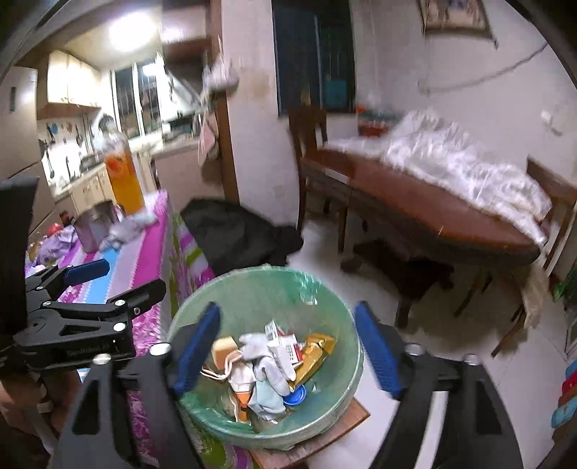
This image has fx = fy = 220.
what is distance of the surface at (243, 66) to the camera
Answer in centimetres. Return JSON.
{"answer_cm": 107.2}
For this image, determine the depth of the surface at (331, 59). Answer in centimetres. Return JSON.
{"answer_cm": 135.4}
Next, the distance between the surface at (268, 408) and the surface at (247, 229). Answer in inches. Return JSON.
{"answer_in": 51.8}
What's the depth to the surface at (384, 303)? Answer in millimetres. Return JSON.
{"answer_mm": 1133}
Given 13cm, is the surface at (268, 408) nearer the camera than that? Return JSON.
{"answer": false}
